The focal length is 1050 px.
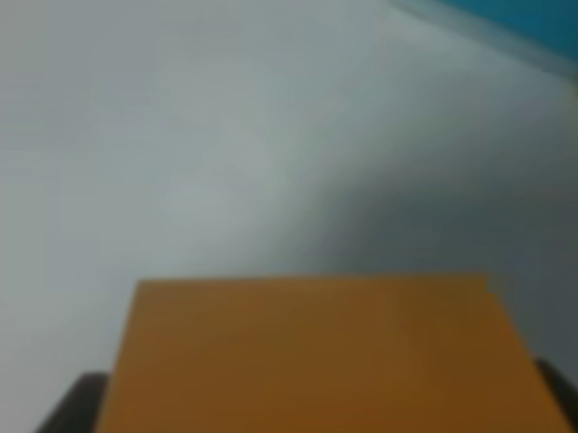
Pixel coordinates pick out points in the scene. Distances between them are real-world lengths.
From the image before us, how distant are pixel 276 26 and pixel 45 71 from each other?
0.050 meters

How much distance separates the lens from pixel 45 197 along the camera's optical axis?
22.3cm

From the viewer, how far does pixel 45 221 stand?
22.3cm

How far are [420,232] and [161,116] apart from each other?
0.059 metres

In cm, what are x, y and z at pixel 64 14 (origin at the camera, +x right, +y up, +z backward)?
(-4.7, 4.3, -22.0)

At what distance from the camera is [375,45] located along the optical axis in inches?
8.41

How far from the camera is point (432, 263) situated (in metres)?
0.216

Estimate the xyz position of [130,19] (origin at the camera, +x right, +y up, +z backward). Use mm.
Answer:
(-33, 41, -219)

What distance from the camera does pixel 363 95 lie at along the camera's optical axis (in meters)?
0.215

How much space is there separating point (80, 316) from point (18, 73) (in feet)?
0.175

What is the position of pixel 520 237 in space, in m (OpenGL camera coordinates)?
(0.047, -0.004, -0.214)

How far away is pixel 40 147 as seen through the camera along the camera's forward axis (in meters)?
0.222

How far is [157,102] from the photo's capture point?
0.718 ft

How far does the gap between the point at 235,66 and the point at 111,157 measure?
33 mm

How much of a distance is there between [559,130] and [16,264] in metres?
0.116

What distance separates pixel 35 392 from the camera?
8.93 inches

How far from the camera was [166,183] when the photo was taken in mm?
220

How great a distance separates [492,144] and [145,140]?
0.072m
